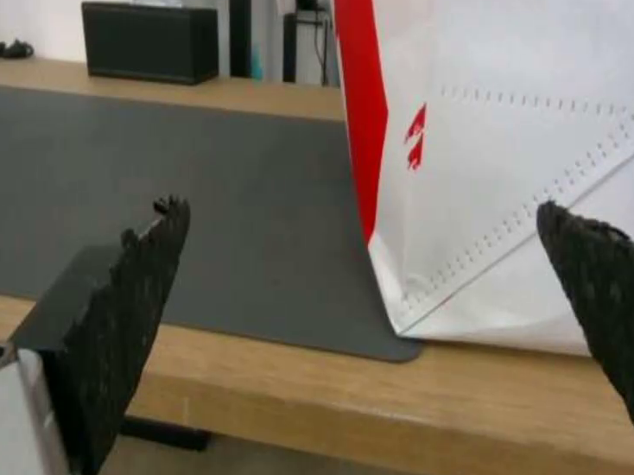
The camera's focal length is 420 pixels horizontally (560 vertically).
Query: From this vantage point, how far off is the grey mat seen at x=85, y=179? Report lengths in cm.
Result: 40.1 centimeters
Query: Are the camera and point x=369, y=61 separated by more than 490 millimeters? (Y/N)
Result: N
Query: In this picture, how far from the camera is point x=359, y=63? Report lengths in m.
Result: 0.216 meters
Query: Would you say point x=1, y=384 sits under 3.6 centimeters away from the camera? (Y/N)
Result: N
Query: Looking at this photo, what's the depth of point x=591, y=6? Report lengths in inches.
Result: 6.5 inches
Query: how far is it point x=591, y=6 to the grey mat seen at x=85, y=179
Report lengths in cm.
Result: 40.9 centimeters
